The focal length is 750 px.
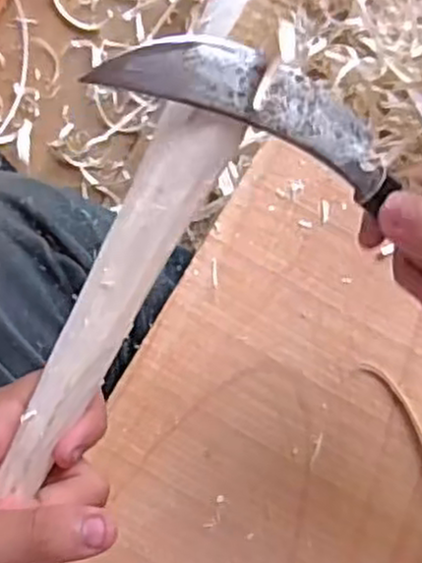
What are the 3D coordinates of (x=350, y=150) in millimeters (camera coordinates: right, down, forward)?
(52, -49, 289)

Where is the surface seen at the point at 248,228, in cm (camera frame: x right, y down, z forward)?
(2.2, -3.0, 44.2)

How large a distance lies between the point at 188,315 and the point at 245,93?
7.02 inches

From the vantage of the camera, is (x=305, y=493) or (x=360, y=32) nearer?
(x=305, y=493)

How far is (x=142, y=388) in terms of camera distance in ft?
1.34

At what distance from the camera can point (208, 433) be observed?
40.8cm

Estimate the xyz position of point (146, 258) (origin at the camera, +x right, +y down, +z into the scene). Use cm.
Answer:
(-2.4, -0.8, 27.4)

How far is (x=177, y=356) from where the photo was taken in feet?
1.37

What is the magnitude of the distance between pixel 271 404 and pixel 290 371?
22 millimetres

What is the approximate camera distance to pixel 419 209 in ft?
0.93

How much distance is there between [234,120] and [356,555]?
25.3 cm

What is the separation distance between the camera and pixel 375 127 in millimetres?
607

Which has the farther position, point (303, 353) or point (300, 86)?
point (303, 353)

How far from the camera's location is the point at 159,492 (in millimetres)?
396

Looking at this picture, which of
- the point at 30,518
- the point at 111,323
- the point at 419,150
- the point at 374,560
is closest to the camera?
the point at 30,518

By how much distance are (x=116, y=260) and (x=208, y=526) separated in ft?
0.62

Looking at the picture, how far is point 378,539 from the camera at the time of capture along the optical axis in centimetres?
40.4

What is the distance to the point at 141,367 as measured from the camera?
1.358 ft

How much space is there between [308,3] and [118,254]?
10.9cm

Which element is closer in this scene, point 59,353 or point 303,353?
point 59,353

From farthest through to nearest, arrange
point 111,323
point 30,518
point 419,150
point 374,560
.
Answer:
point 419,150, point 374,560, point 111,323, point 30,518

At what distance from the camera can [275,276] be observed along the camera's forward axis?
1.417 ft

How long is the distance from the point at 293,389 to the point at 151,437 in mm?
84
